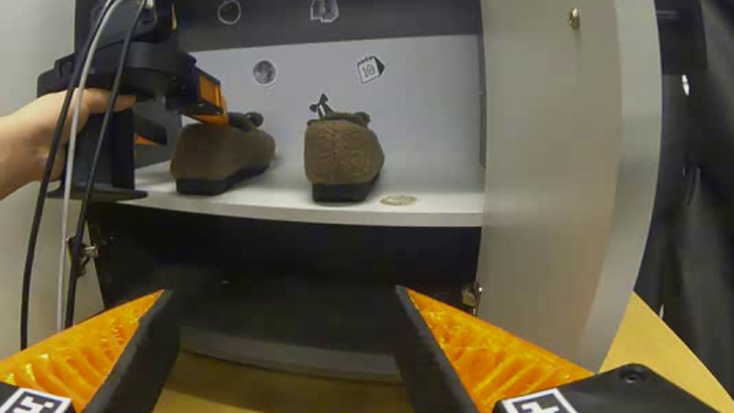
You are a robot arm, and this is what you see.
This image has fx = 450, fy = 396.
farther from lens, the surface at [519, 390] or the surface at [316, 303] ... the surface at [316, 303]
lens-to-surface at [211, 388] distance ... 50.6 cm
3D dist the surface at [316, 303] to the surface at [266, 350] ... 12.6 cm
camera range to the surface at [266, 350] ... 44.8 cm
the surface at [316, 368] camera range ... 42.5 cm
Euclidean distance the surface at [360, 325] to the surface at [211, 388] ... 21.8 cm
